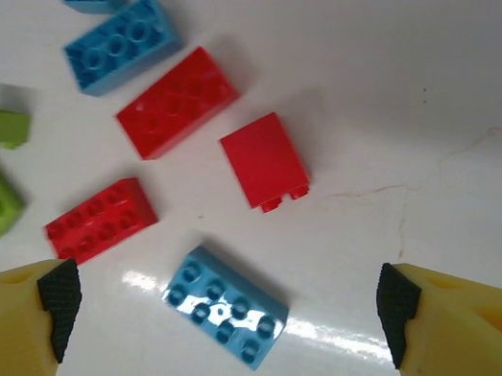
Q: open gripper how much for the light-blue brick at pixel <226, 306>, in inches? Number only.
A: 1.4
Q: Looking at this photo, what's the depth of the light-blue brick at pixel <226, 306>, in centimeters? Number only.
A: 20.0
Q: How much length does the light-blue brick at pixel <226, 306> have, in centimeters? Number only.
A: 6.3
